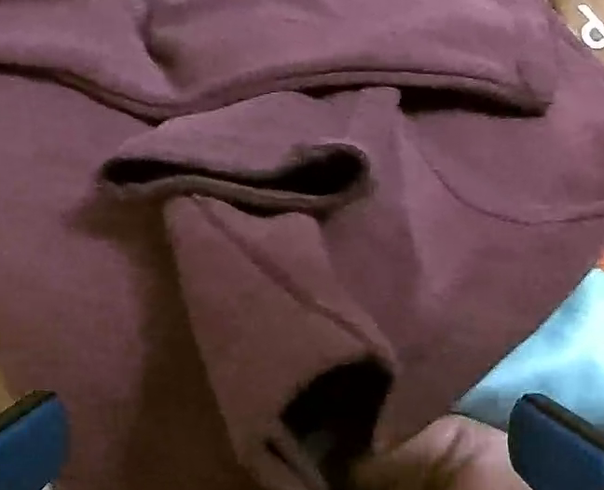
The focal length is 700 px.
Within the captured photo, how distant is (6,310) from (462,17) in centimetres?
23.1

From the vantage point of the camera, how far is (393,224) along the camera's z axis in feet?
0.742

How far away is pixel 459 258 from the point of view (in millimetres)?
215

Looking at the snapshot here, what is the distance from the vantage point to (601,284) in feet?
0.664

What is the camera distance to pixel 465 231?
23.4cm

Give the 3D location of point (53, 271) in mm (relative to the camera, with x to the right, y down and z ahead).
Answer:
(-85, 9, 229)

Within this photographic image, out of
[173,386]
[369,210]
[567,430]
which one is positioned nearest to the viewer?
[567,430]

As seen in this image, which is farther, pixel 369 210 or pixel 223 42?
pixel 223 42

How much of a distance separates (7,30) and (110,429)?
0.653ft

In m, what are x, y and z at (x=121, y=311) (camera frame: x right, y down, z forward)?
(-0.058, 0.022, 0.221)

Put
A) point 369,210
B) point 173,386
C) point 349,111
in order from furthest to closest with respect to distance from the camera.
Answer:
point 349,111 > point 369,210 > point 173,386

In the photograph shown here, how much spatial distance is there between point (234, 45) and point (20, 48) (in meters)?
0.097

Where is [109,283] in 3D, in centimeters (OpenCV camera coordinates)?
(-6.4, 1.3, 22.7)

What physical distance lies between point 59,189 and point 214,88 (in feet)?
0.247

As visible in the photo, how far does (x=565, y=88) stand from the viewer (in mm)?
319

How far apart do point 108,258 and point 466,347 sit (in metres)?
0.124

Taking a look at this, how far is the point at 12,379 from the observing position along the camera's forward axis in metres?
0.203

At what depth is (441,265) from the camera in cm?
21.2

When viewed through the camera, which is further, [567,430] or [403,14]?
[403,14]

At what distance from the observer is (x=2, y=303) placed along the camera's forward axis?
8.62 inches

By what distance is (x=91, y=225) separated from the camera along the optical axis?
9.60 inches

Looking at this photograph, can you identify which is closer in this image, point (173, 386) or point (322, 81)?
point (173, 386)

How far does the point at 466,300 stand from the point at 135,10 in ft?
0.723
